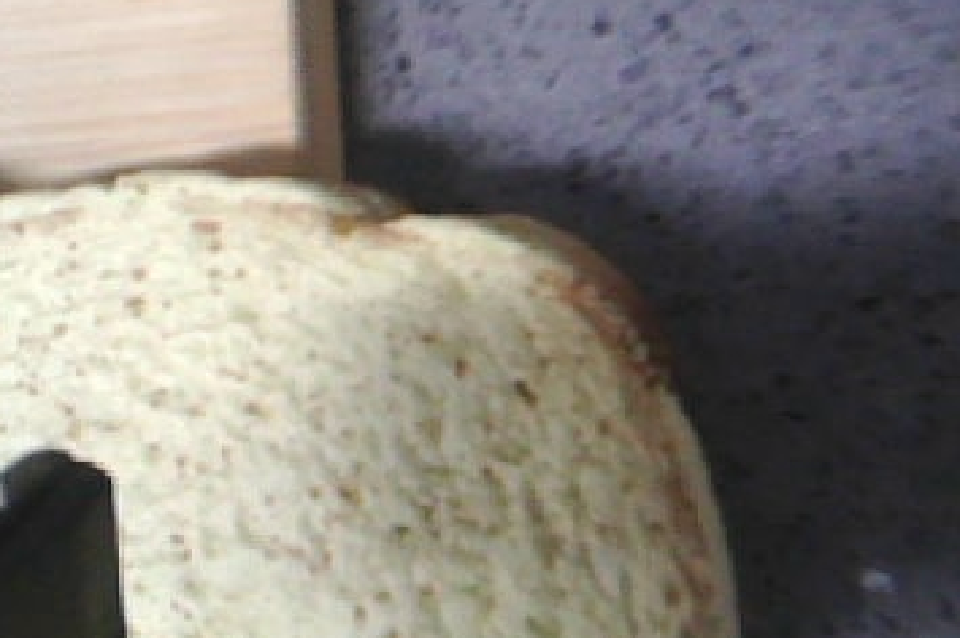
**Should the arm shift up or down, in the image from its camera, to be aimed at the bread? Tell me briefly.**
Down, toward the bread.

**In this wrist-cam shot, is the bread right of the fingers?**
no

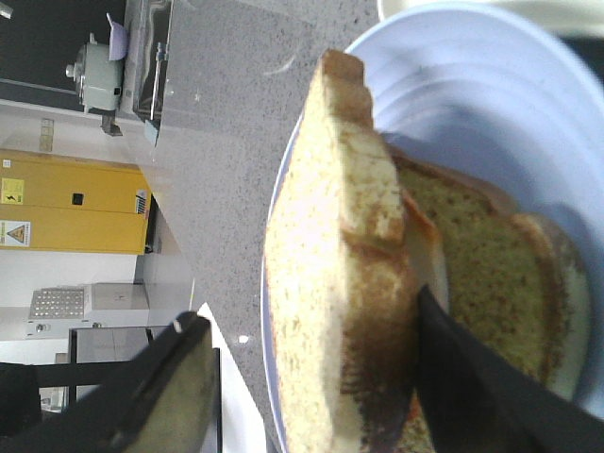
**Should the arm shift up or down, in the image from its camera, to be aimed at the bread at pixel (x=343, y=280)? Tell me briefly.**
Up, toward the bread at pixel (x=343, y=280).

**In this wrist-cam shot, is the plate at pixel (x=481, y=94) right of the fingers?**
yes

